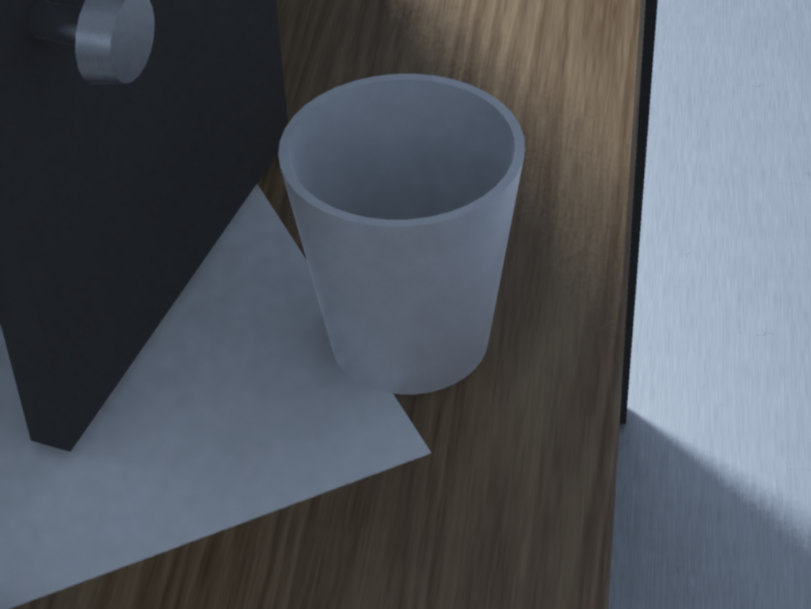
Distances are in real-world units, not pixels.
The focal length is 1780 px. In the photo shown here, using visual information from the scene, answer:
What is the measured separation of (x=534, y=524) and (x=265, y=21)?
20.4 cm

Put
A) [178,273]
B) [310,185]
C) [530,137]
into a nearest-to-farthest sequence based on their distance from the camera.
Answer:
[310,185]
[178,273]
[530,137]

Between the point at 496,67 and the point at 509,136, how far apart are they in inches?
6.40

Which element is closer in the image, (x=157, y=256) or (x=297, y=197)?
(x=297, y=197)

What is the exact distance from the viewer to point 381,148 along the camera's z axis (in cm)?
56.8

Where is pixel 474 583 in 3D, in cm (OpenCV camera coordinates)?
(2.0, 8.0, 51.1)

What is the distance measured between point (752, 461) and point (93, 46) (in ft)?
3.549

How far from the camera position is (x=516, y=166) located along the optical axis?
52.2 centimetres

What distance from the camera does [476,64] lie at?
0.696 meters

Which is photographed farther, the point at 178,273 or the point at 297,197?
the point at 178,273

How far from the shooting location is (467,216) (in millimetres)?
508

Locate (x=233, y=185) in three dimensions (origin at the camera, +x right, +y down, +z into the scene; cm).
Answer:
(-6.0, -4.1, 62.1)

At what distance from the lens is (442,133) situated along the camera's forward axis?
1.846ft

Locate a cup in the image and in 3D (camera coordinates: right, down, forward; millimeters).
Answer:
[412,271], at (2, -10, 519)

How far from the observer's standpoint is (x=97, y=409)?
1.836 ft

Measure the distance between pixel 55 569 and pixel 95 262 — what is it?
92mm

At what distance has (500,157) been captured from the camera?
1.791 feet

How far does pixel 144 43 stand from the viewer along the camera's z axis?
1.547ft
